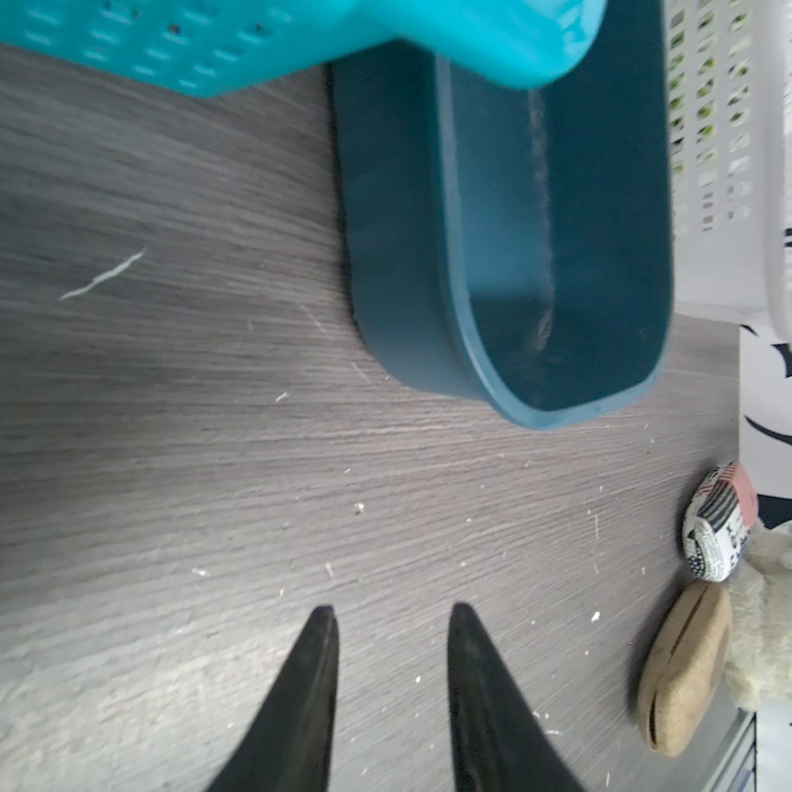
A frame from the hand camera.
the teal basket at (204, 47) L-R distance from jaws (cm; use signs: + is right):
-4
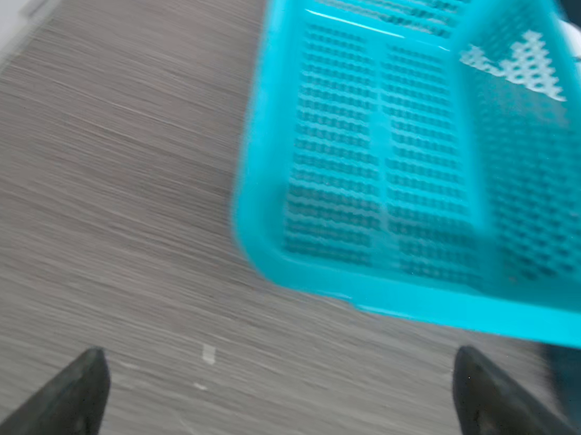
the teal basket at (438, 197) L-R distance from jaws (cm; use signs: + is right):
15
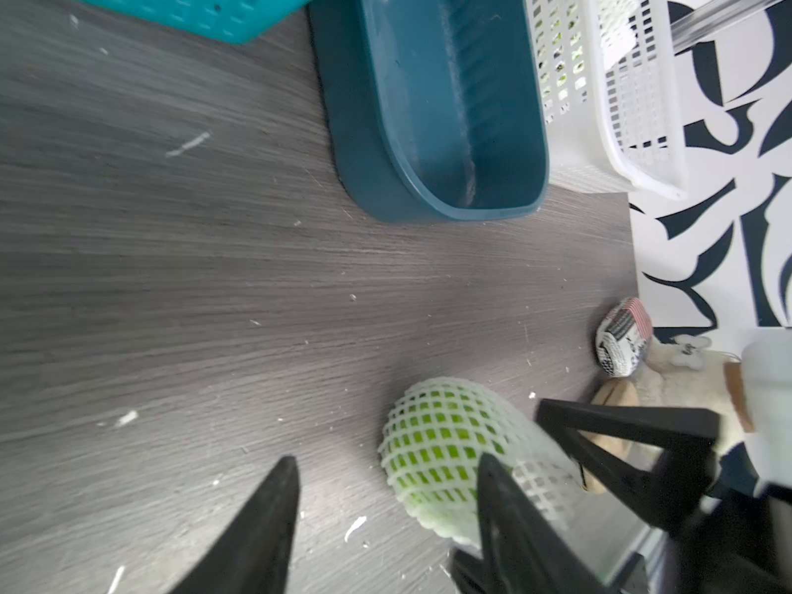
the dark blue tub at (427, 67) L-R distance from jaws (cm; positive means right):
4
